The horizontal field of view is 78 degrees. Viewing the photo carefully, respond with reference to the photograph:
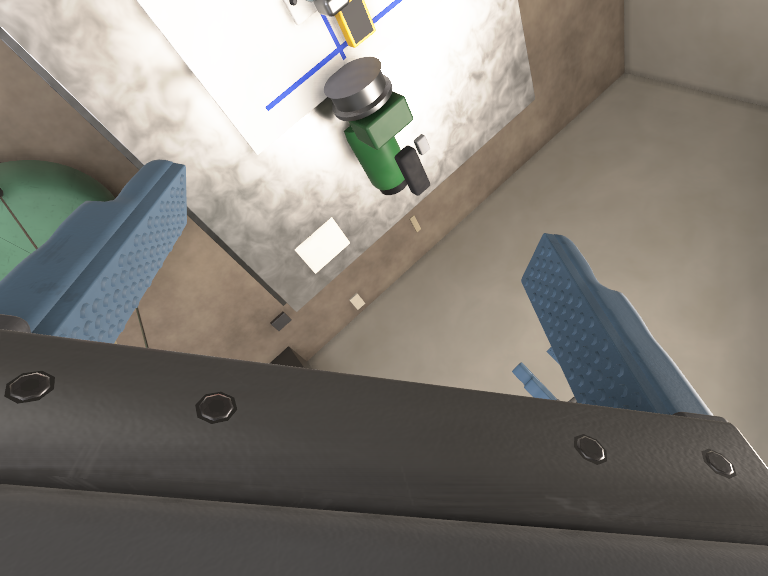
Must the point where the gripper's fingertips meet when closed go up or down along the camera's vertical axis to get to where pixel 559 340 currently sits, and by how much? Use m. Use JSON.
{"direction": "down", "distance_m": 0.034}

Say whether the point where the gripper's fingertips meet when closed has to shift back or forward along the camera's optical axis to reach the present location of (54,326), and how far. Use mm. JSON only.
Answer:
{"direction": "back", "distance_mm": 72}

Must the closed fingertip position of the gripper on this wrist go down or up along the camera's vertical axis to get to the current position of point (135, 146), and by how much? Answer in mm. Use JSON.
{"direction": "up", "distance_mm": 269}

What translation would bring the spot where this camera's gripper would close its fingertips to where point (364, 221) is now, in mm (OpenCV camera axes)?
(-53, -179, 1269)

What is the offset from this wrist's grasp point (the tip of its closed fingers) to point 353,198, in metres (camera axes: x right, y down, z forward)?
(-0.082, -0.235, 1.201)

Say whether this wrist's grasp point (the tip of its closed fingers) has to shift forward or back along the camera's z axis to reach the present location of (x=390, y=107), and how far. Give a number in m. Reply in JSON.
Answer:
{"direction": "forward", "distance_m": 0.914}

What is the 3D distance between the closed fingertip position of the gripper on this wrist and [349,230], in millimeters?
1267

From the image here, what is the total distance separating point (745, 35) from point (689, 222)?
964 mm

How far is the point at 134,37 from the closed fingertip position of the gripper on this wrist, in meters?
0.962

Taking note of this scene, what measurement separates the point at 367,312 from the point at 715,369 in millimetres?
1686

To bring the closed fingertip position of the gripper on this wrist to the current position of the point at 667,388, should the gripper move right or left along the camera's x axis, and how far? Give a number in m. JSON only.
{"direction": "right", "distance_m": 0.065}

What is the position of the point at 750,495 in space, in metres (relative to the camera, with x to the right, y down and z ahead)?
(0.051, 0.029, 0.066)

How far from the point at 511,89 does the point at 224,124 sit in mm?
902

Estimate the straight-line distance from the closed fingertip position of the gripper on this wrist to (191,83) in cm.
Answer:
98.6

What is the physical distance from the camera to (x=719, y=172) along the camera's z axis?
2395mm

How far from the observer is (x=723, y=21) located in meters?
2.367

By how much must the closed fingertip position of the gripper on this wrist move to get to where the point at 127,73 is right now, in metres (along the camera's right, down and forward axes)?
(-0.479, -0.385, 0.746)

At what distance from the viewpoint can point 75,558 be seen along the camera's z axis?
4.2cm

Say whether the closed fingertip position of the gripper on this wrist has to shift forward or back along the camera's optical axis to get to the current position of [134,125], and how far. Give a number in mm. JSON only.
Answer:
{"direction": "forward", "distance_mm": 798}

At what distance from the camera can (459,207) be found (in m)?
2.824
